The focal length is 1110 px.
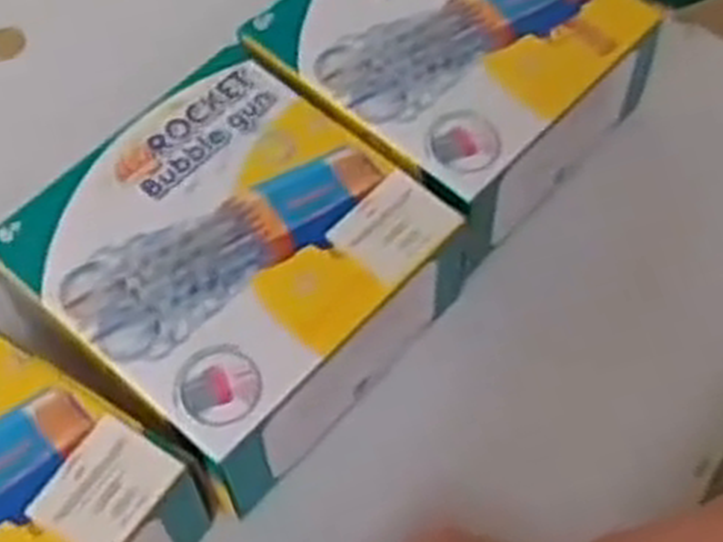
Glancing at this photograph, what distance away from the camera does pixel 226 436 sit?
18.56 inches

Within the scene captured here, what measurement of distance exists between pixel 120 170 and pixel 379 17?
15.6cm

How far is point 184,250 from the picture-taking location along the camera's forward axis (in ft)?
1.69

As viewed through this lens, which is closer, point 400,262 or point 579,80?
point 400,262

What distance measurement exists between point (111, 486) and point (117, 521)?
1.4 cm

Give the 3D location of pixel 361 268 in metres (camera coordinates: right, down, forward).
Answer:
(0.000, -0.001, 0.505)

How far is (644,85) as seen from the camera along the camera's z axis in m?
0.62

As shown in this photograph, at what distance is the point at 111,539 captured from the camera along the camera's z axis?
0.45m

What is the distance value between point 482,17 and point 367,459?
242 mm

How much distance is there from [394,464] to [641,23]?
0.27 metres

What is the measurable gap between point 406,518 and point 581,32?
0.874ft

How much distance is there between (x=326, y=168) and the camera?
1.751 ft

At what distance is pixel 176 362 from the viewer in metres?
0.48

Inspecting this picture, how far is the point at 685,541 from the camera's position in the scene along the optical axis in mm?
462

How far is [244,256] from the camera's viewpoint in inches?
20.14

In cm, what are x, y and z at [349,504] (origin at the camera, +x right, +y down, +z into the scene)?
(-0.6, 12.2, 58.5)

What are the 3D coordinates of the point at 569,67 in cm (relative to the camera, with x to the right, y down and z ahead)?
(10.6, -10.4, 56.0)

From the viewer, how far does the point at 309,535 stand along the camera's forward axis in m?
0.58

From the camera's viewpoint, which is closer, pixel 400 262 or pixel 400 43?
pixel 400 262

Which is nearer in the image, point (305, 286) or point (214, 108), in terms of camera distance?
point (305, 286)

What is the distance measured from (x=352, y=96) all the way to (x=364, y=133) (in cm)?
2.5
